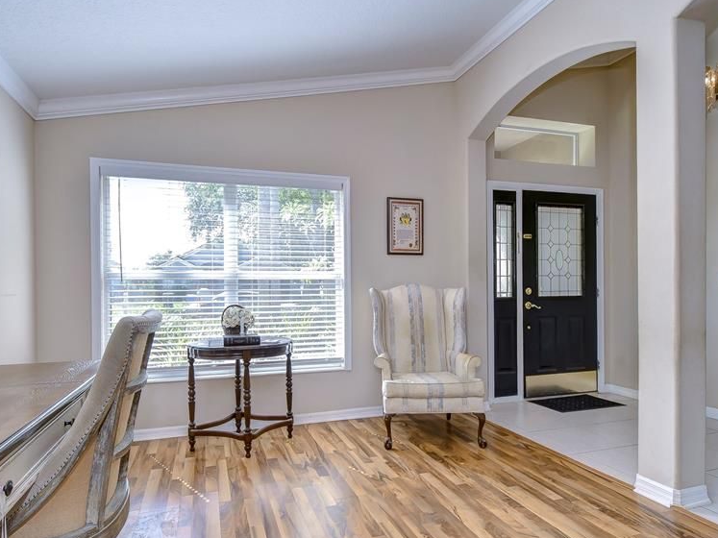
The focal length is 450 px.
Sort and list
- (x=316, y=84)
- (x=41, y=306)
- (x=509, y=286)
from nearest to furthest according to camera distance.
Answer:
(x=41, y=306) → (x=316, y=84) → (x=509, y=286)

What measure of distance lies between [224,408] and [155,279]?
1.14m

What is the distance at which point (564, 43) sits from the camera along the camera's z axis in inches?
117

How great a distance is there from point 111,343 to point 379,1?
8.16 ft

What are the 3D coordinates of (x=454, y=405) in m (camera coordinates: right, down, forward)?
(0.67, 0.97, 3.23)

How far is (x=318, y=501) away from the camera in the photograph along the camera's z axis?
2.37 metres

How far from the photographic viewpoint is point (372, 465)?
2861 millimetres

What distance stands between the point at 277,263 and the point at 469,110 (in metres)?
2.13

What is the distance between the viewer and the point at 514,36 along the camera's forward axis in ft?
11.2

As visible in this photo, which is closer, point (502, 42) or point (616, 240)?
point (502, 42)

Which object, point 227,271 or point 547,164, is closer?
point 227,271

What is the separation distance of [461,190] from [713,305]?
2.31 metres

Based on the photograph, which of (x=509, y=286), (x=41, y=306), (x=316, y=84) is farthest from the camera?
(x=509, y=286)

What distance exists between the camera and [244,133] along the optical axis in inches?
139

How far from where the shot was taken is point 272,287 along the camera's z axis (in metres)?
3.64

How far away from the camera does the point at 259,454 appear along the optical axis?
3.02 m

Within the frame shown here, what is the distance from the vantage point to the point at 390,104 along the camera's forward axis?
3974mm

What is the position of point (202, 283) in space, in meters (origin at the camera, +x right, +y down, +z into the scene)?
(-1.23, 0.12, 3.43)

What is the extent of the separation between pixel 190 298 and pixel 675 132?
126 inches

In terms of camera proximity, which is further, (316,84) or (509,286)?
(509,286)

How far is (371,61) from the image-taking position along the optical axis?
353 centimetres

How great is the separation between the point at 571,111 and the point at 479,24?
1.92 m

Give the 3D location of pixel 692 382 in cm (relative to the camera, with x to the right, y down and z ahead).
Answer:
(170, 58, 240)
